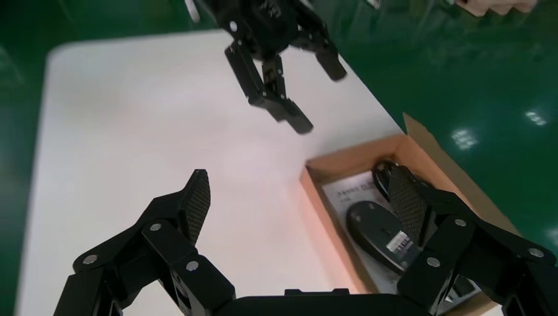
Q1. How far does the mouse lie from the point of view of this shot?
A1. 37.7cm

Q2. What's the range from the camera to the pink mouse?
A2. This image doesn't seem to have a pink mouse in it.

